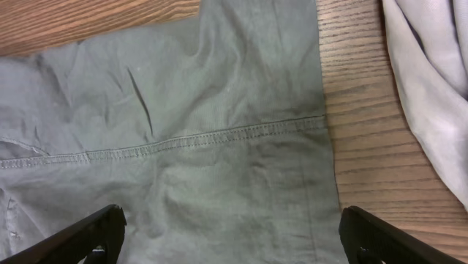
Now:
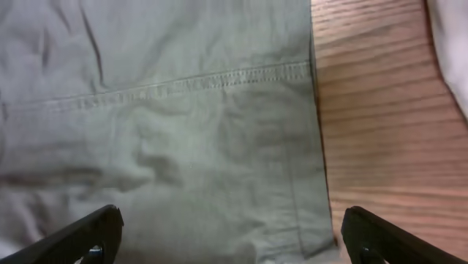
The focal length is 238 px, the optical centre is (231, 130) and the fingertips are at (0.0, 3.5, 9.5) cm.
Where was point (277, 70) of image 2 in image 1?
[297, 124]
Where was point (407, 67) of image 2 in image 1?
[381, 119]
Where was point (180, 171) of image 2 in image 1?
[205, 216]
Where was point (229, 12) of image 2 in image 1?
[253, 76]
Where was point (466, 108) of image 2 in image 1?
[430, 155]
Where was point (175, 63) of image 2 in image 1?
[205, 118]
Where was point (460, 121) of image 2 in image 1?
[427, 166]
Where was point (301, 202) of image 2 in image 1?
[320, 243]
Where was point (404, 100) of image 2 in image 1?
[380, 147]
